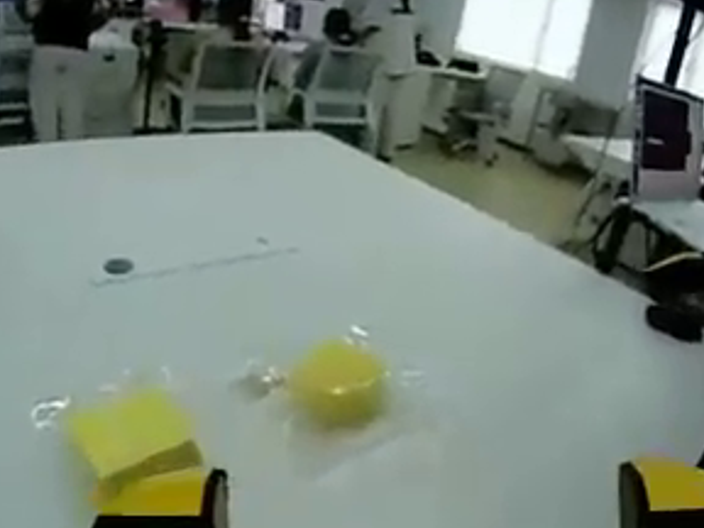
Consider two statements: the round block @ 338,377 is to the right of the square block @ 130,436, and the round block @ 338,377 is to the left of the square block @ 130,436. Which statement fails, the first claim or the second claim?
The second claim.

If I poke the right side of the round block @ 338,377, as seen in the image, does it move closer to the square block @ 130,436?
Yes.

